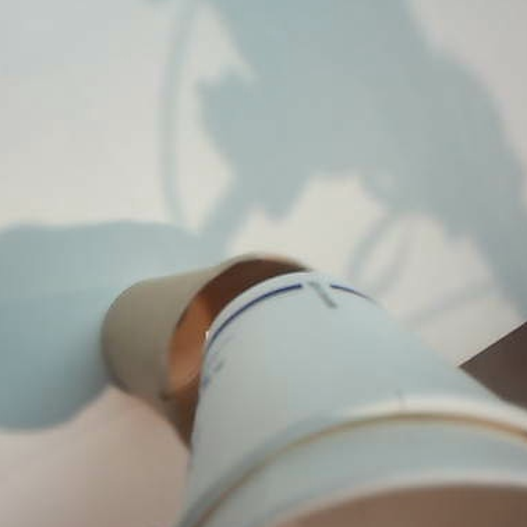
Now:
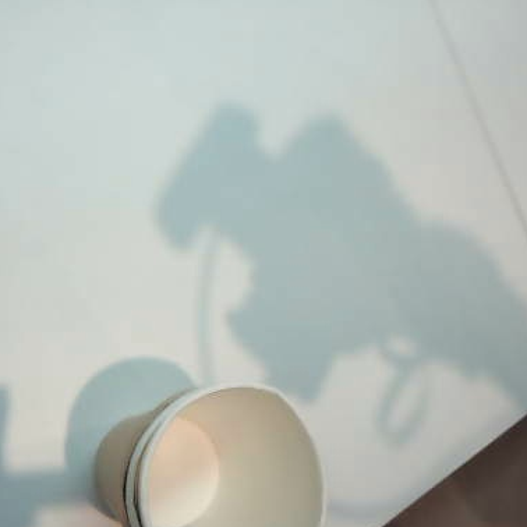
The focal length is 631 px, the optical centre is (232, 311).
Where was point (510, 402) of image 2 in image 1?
[516, 301]
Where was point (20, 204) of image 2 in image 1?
[16, 2]
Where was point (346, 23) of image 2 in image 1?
out of view
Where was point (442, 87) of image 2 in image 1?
out of view
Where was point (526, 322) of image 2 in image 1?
out of view
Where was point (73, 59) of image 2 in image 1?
out of view
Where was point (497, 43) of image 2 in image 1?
out of view
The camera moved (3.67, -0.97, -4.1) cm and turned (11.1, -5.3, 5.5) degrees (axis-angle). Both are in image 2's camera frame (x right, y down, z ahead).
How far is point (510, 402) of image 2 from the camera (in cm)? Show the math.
Same point in image 1: (516, 301)
Lens distortion: small
Corrected for the turn = (516, 301) rotated by (-11.1, 5.3, -5.5) degrees = (597, 395)
Parallax in x = 597 - 510 = 87 px
Pixels from centre = 597 - 232 = 365 px
Depth = (focal length * move right - pixels from centre * move ahead) / parallax = (631 * 3.67 - 365 * (-4.1)) / 87 = (2315.77 - (-1496.5)) / 87 = 3812.27 / 87 = 43.8 cm
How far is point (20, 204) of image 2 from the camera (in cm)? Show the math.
Same point in image 1: (16, 2)
Lens distortion: small
Corrected for the turn = (16, 2) rotated by (-11.1, 5.3, -5.5) degrees = (71, 165)
Parallax in x = 71 - 20 = 51 px
Pixels from centre = 71 - 232 = -161 px
Depth = (focal length * move right - pixels from centre * move ahead) / parallax = (631 * 3.67 - (-161) * (-4.1)) / 51 = (2315.77 - 660.1) / 51 = 1655.67 / 51 = 32.5 cm
